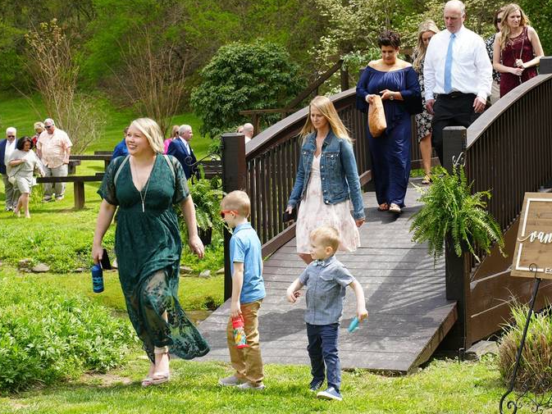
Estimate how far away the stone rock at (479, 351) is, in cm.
773.8
